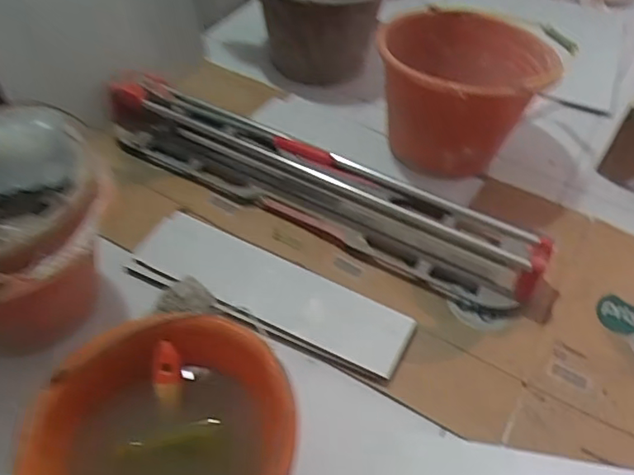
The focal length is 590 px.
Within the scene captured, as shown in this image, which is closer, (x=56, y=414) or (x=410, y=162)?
(x=56, y=414)

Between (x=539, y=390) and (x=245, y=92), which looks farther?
(x=245, y=92)

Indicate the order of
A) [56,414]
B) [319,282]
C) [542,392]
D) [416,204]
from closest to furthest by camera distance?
1. [56,414]
2. [542,392]
3. [319,282]
4. [416,204]

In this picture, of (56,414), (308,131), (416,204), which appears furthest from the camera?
(308,131)

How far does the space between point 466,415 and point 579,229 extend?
402mm

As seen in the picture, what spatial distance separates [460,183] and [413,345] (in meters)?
0.343

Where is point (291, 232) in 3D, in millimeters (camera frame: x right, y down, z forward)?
(-39, -7, 928)

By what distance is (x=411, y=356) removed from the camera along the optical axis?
0.791 m

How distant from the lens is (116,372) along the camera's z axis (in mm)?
617

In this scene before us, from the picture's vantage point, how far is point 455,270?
2.895 ft

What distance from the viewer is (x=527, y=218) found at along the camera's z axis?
0.966 meters

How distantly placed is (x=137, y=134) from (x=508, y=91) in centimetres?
61.5

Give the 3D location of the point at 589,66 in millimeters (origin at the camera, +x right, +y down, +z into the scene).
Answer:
(633, -398, 1378)

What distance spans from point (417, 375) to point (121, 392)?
0.372m

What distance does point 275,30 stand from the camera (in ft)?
3.732

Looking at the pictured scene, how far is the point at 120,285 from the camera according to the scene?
2.842ft

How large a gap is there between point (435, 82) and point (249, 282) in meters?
0.392

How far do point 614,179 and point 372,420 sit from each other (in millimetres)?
659

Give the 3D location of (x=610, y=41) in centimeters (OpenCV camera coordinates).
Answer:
(69.3, -46.3, 140.1)

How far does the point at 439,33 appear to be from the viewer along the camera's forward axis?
3.363 ft

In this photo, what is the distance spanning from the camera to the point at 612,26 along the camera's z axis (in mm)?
1420

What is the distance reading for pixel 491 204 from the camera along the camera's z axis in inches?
38.57

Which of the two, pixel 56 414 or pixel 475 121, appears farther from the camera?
pixel 475 121
